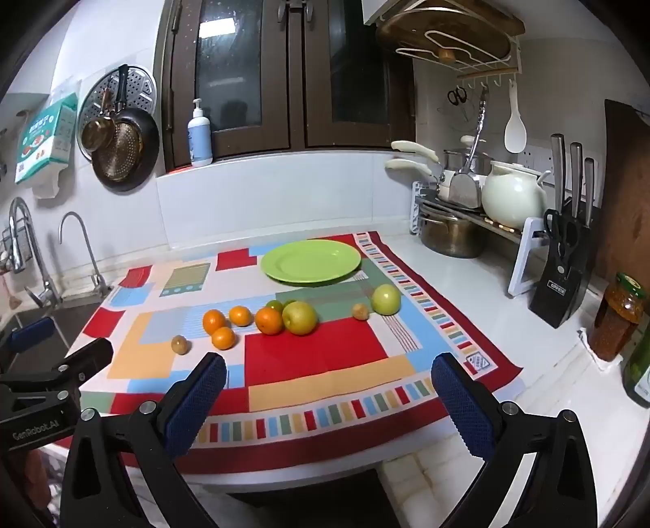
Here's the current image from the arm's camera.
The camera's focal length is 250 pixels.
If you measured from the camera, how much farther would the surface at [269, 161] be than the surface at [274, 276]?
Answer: 3.3 in
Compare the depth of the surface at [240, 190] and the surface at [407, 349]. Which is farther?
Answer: The surface at [240, 190]
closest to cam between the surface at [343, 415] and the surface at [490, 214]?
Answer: The surface at [343, 415]
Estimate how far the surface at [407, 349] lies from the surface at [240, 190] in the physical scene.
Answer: 21.0 in
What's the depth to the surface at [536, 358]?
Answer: 10.7 in
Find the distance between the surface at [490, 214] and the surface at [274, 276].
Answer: 18.4 in
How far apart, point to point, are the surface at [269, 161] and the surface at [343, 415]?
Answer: 22.6 in
